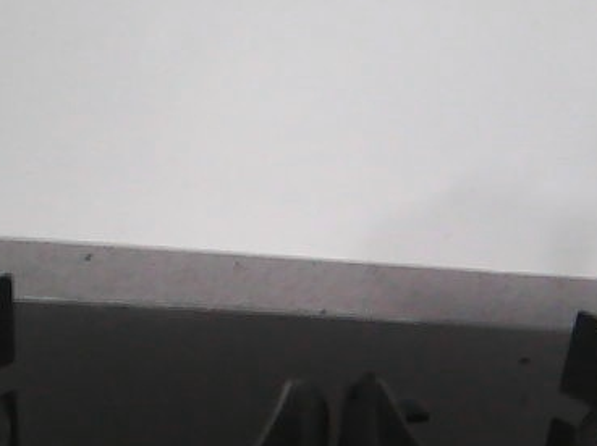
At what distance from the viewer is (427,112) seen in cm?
55.1

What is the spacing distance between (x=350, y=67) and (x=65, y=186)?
0.21 m

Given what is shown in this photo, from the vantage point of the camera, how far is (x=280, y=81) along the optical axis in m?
0.54

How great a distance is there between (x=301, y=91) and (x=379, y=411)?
0.46 m

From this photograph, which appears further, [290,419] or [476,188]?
[476,188]

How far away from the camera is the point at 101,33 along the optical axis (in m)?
0.52

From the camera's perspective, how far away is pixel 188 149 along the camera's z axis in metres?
0.55

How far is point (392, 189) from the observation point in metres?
0.57

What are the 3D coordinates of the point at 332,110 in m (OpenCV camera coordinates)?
(0.023, -0.077, 0.547)

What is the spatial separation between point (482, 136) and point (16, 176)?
0.32 metres

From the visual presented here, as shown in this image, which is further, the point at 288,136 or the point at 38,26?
the point at 288,136

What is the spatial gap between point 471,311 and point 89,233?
274mm

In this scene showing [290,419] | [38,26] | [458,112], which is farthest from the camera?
[458,112]

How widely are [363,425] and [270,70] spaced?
0.46 m

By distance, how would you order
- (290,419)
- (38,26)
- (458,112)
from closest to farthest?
(290,419) < (38,26) < (458,112)

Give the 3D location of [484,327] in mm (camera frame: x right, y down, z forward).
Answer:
(121, 68, 516)

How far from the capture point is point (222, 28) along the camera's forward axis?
520mm

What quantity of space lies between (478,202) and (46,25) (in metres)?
0.32

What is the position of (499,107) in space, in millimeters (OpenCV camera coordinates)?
(141, -81, 552)

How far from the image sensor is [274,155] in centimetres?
55.9

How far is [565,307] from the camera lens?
0.56 metres

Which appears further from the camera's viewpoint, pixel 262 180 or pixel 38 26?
pixel 262 180

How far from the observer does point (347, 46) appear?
529 millimetres
